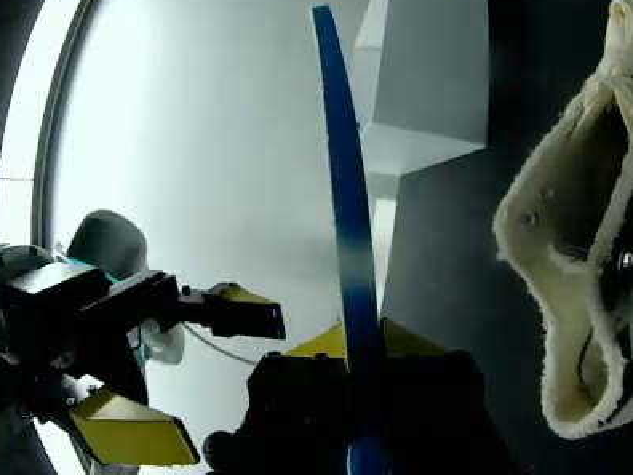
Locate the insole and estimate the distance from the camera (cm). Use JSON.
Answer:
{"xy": [344, 176], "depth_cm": 8.7}

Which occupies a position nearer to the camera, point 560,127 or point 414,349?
point 414,349

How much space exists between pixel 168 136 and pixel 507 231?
1711 mm

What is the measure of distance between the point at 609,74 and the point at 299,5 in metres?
1.788

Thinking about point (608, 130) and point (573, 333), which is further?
point (573, 333)

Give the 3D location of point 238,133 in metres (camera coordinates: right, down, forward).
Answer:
(-0.387, -0.492, 1.558)

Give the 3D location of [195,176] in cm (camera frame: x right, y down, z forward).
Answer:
(-60.4, -28.5, 158.3)

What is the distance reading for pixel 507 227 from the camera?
0.494ft

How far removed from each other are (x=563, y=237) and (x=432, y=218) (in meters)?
0.368

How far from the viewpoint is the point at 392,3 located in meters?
0.328

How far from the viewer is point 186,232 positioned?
1619 millimetres

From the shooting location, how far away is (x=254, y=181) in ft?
5.238

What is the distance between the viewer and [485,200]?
346 mm

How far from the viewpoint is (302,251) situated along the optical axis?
5.424 feet

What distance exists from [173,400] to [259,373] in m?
2.039

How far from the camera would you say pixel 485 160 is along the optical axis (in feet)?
1.146

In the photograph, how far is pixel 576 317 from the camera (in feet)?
0.470

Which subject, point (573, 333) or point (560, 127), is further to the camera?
point (573, 333)
